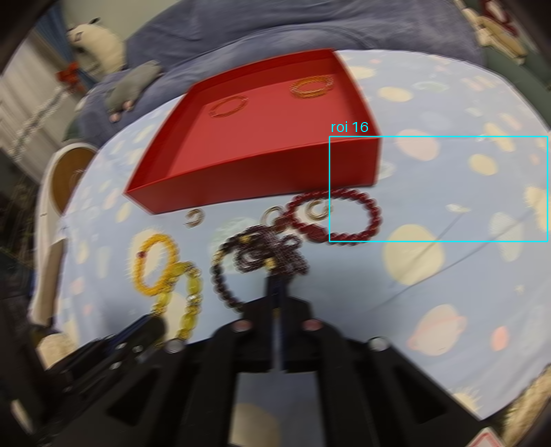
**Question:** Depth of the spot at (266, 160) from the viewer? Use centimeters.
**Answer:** Depth: 14.1 cm.

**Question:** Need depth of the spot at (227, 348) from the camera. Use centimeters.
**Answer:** Around 6.3 cm.

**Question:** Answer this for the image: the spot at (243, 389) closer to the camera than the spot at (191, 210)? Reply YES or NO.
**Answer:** YES

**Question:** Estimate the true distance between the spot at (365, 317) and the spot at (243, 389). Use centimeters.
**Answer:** It comes to 9.6 cm.

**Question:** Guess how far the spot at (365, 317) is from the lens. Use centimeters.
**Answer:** About 11.9 cm from the camera.

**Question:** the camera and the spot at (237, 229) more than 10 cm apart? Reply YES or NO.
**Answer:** YES

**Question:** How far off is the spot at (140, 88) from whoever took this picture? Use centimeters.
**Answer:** It's about 79.7 cm away.

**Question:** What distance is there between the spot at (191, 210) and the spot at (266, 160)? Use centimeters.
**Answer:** It's about 10.3 cm.

